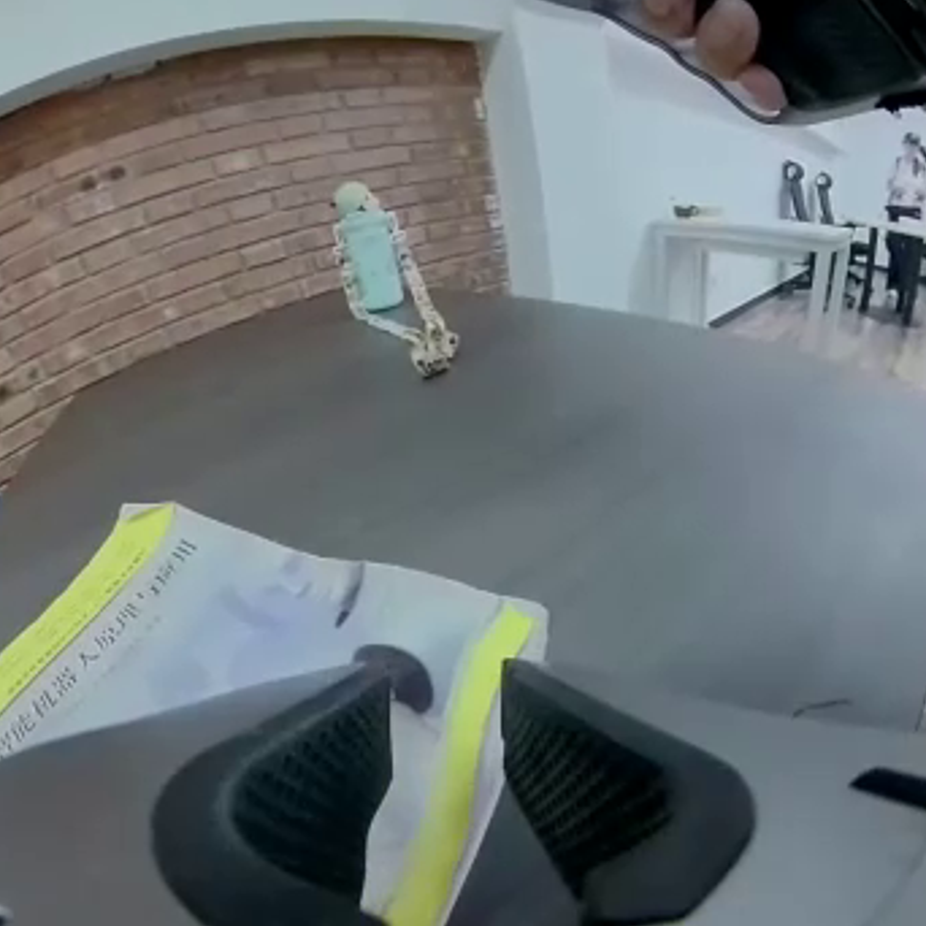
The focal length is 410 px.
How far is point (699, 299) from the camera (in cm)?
211.5
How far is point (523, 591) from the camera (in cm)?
17.8
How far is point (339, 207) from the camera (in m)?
0.67
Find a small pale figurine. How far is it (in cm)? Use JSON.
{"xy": [372, 247], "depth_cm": 70.2}
